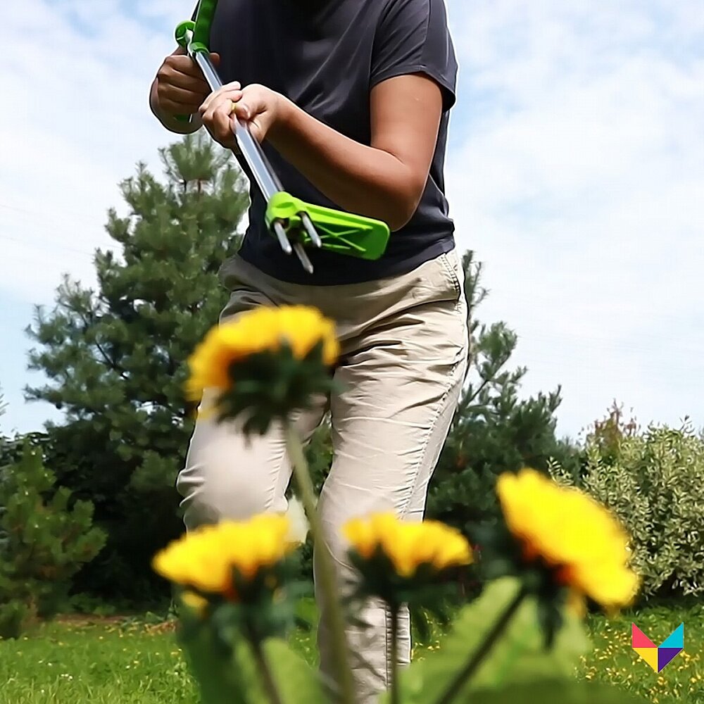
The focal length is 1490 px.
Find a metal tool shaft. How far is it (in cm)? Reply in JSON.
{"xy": [258, 165], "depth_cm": 211.4}
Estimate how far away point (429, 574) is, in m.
1.299
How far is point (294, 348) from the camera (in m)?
1.290
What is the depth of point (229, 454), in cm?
294.9
